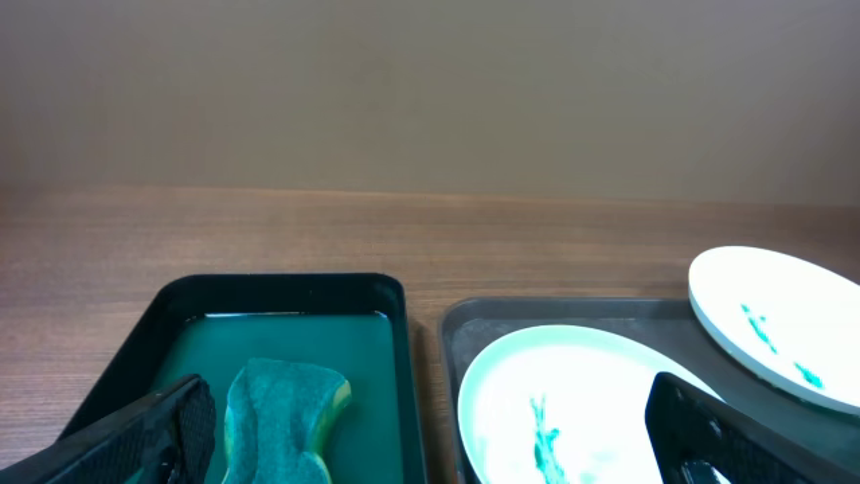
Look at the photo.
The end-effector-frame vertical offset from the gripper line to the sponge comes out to 12.7 cm down.
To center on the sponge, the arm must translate left.
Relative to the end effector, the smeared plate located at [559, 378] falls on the right.
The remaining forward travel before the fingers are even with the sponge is 12.4 cm.
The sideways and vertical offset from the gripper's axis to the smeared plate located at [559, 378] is 9.7 cm right and 16.3 cm down.
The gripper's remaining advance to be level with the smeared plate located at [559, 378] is 17.8 cm.
